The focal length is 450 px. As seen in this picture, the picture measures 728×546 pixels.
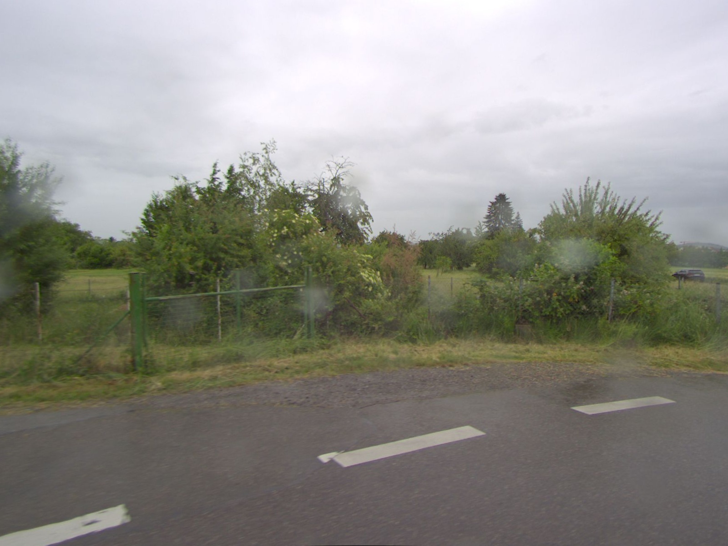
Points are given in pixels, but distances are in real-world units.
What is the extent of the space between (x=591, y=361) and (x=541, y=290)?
2384 mm

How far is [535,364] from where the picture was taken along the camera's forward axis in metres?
7.33

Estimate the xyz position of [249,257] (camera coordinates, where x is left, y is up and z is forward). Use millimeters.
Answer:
(3346, 430, 13073)

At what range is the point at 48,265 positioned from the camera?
47.7 ft

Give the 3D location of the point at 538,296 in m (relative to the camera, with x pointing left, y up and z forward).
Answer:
(-3.78, -0.48, 9.73)

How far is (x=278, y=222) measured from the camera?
16075 mm

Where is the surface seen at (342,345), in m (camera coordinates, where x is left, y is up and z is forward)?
(0.43, -1.40, 9.06)

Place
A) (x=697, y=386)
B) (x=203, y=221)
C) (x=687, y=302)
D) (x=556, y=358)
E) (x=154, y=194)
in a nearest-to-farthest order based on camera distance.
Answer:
(x=556, y=358) → (x=697, y=386) → (x=687, y=302) → (x=203, y=221) → (x=154, y=194)

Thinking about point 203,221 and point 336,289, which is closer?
point 336,289

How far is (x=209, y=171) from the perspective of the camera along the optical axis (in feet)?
69.4

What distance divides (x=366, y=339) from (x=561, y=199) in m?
24.3

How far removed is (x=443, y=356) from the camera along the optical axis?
7.55 metres

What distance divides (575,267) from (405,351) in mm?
4492

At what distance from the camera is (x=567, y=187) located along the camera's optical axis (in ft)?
85.8

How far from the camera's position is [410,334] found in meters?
9.70

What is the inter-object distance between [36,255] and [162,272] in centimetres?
532

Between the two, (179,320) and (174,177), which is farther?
(174,177)

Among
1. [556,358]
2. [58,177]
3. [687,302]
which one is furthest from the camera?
[58,177]

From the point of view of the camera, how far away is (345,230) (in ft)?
133

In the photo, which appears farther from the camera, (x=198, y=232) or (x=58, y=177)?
(x=58, y=177)

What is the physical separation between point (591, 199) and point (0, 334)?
1124 inches

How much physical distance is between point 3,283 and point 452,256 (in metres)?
63.8

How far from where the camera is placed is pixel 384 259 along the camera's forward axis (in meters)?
19.6
